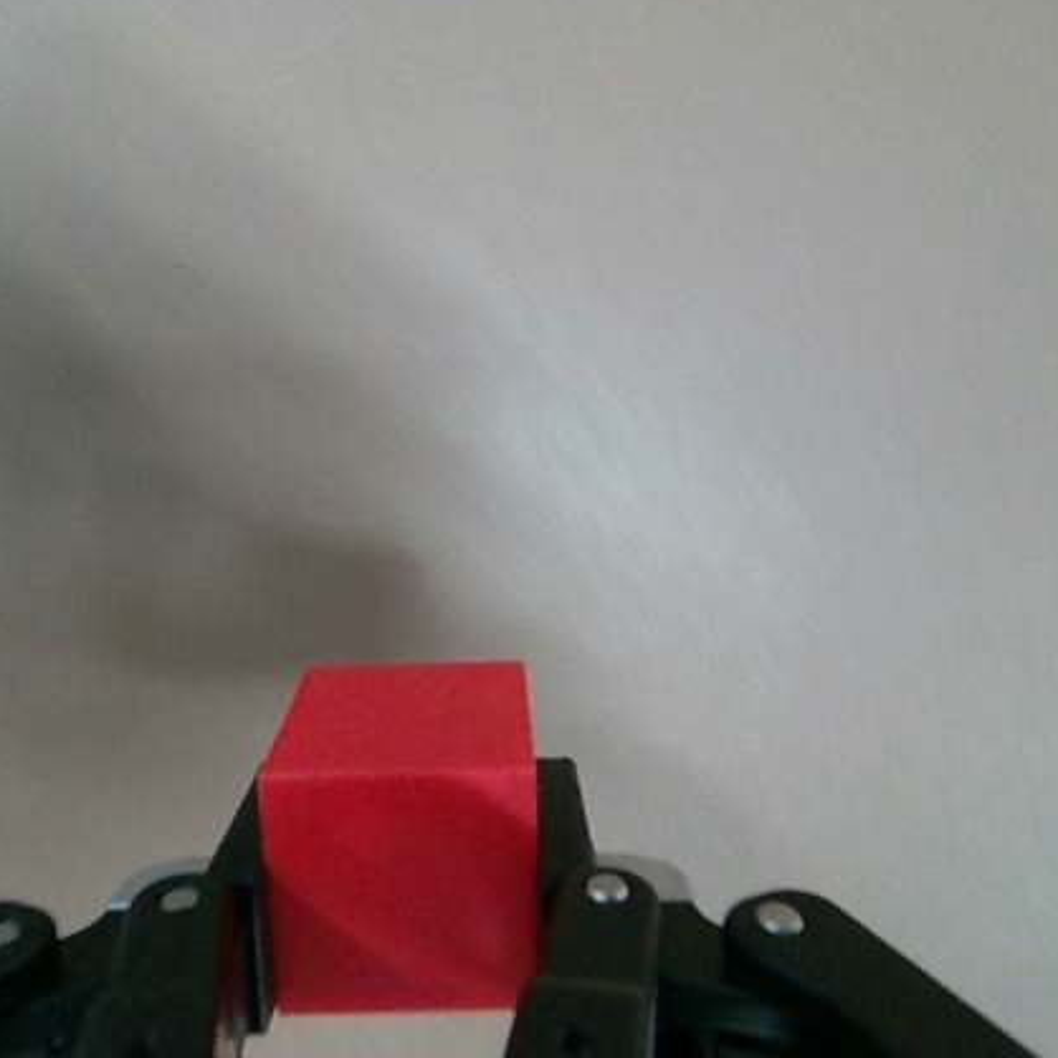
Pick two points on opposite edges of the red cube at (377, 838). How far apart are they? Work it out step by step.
Actual size ≈ 3.4 cm
Opposite edges: (262, 841), (540, 836)
Size in pixels = √((540 - 262)² + (841 - 836)²) = 278 px
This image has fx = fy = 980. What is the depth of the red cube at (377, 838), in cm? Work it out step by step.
Distance = focal length · actual size / size in pixels = 980 · 3.4 / 278 = 12.0 cm
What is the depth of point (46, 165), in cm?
20.1
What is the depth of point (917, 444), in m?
0.224
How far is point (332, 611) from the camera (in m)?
0.215
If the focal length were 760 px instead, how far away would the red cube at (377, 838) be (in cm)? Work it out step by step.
Distance = focal length · actual size / size in pixels = 760 · 3.4 / 278 = 9.3 cm
